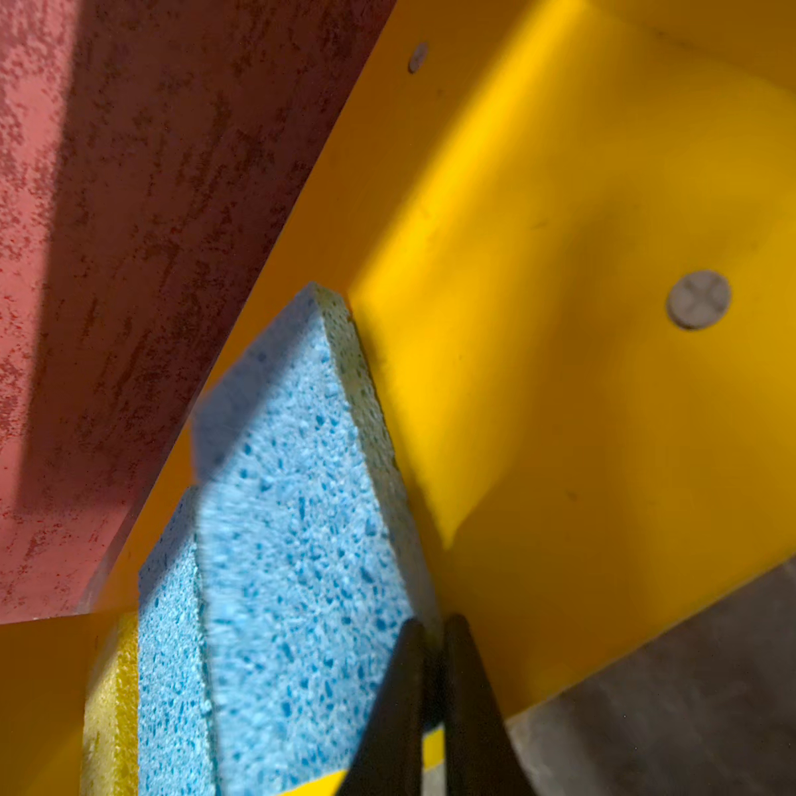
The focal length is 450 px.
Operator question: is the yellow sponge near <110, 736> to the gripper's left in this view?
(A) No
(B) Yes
B
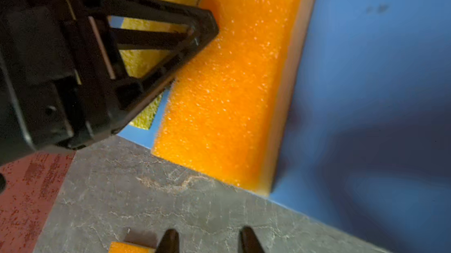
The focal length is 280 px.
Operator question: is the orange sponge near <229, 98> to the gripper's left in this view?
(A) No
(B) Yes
A
